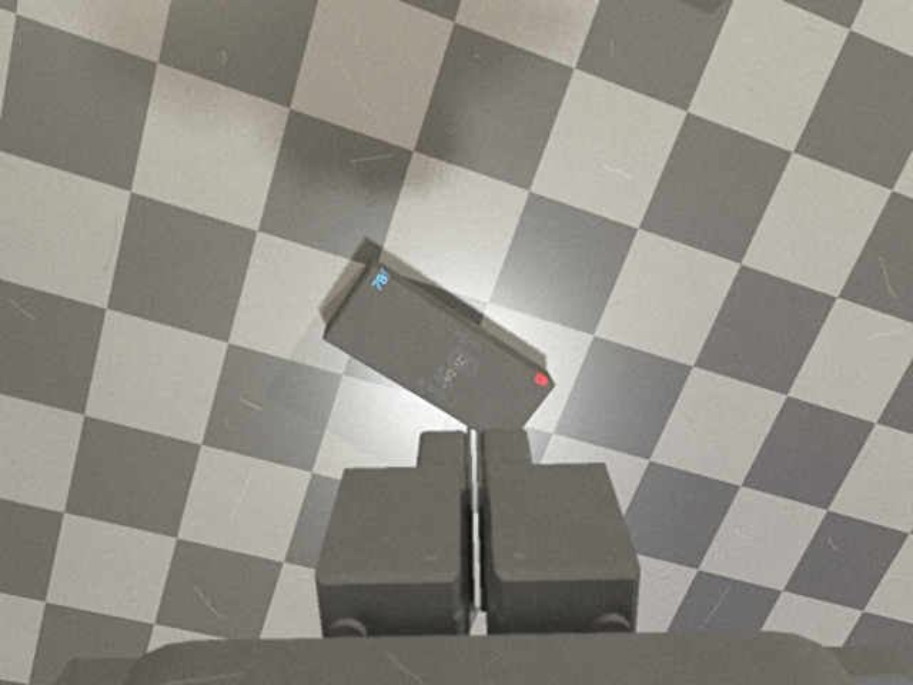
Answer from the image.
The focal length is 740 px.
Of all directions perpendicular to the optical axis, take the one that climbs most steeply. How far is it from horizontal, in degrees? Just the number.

20

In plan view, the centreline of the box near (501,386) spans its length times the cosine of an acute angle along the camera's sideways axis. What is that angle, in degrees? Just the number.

35

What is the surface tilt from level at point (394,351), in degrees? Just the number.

0

